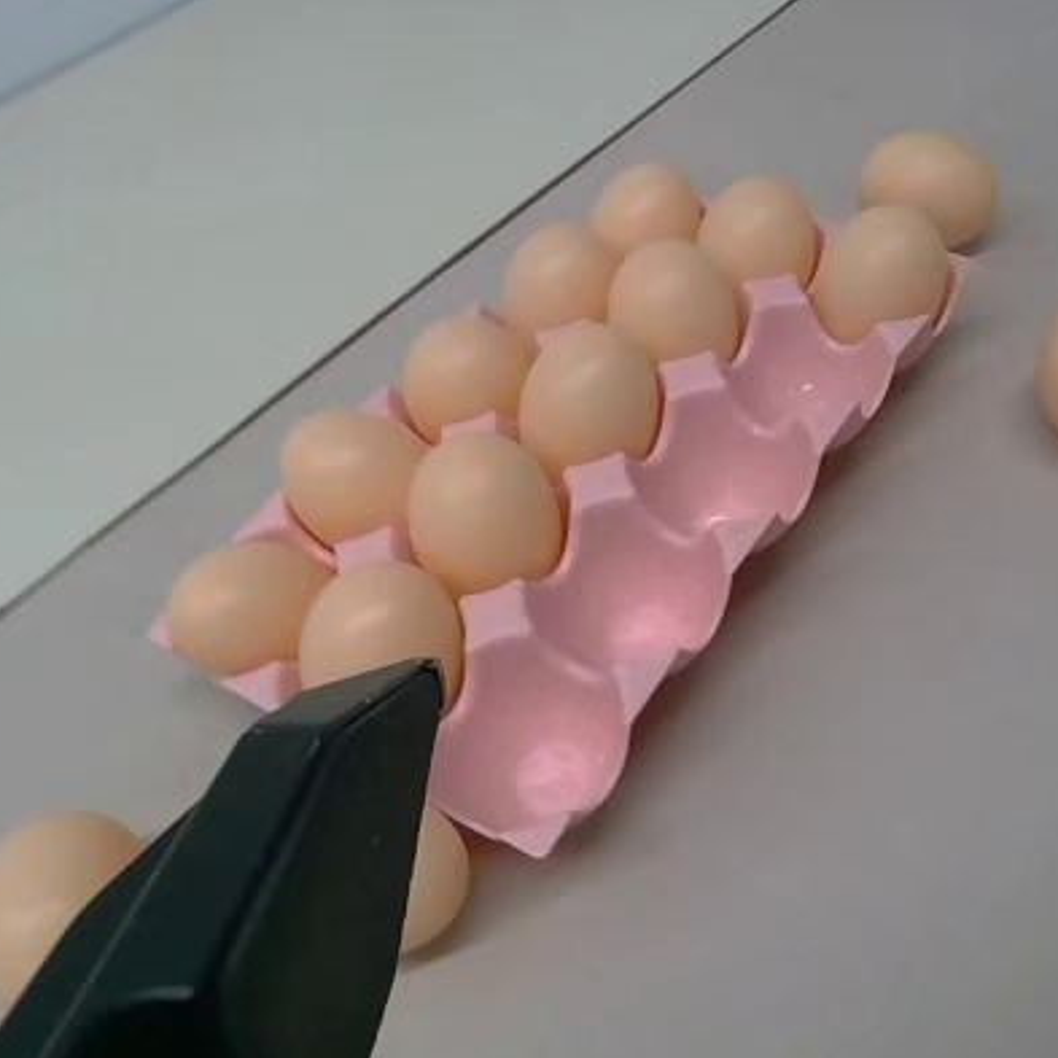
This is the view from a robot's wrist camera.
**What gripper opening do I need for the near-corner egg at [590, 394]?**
Looks like 38 mm.

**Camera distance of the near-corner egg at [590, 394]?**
That's 275 mm.

